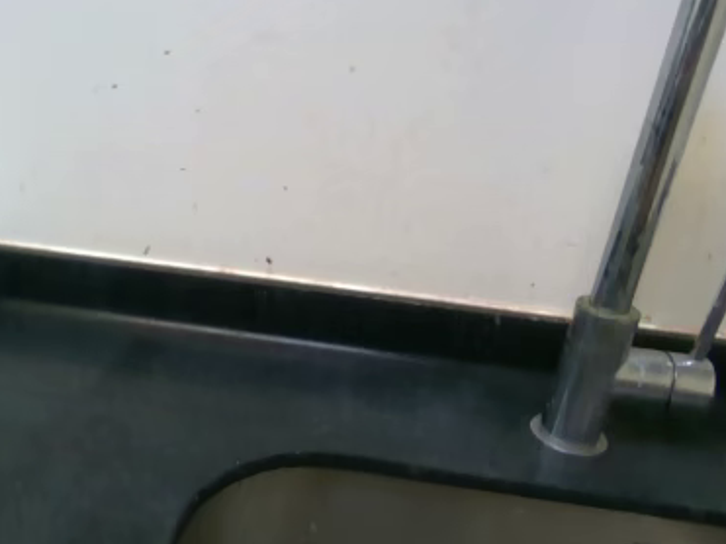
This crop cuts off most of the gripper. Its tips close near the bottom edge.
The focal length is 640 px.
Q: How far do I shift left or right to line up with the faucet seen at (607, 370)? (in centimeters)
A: 15.5 centimeters to the right, roughly.
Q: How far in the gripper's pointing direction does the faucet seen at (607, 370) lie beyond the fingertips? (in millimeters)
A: Roughly 228 millimeters.
